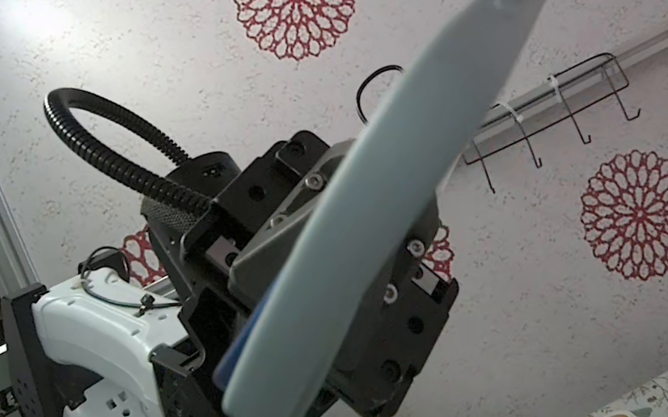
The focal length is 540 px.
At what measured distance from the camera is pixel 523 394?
762 mm

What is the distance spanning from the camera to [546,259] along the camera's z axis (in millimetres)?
750

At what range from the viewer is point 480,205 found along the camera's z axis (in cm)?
75.2

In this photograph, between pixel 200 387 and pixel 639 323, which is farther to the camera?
pixel 639 323

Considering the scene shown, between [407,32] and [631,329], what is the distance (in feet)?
1.658

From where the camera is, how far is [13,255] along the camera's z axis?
0.780 metres

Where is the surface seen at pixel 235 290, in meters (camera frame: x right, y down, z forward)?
(-0.033, 0.026, 0.197)

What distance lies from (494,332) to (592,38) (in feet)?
1.363

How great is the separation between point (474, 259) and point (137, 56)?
53.6 centimetres

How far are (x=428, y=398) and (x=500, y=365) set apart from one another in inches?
4.29

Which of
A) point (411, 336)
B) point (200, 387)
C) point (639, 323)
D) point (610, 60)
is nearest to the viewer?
point (411, 336)

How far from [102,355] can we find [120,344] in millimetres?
40

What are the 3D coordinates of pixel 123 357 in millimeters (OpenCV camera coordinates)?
(-148, 97, 423)

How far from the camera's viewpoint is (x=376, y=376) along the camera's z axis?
0.646 ft

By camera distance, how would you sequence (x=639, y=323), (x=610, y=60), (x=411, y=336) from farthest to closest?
(x=639, y=323) > (x=610, y=60) > (x=411, y=336)

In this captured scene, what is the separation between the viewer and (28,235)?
79.5 cm

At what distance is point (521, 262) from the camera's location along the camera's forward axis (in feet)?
2.468

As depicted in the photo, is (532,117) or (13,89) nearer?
(532,117)

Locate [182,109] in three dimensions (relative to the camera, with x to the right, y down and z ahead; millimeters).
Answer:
(-204, -131, 769)

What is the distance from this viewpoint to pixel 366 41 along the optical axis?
0.745 metres

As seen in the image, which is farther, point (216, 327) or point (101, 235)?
point (101, 235)

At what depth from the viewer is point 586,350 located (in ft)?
2.469

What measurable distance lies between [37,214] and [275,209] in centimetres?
68.2
